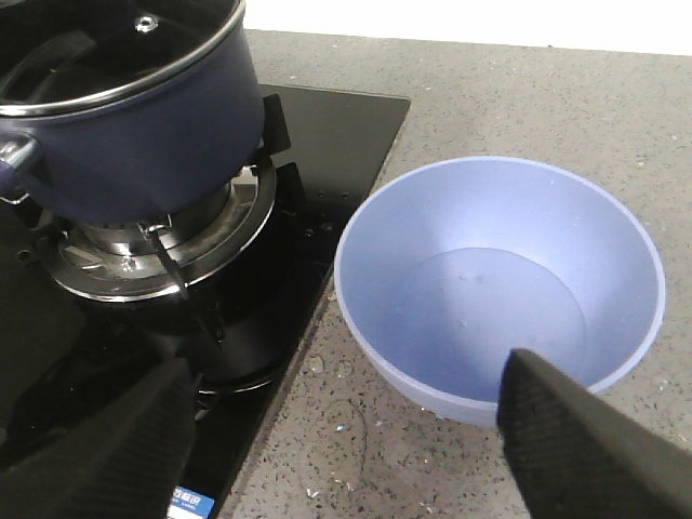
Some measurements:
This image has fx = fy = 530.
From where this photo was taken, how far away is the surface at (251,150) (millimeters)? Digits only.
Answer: 330
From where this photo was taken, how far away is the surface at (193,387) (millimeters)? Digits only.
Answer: 302
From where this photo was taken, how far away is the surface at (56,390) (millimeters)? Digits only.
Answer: 308
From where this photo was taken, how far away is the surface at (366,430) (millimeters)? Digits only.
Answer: 279
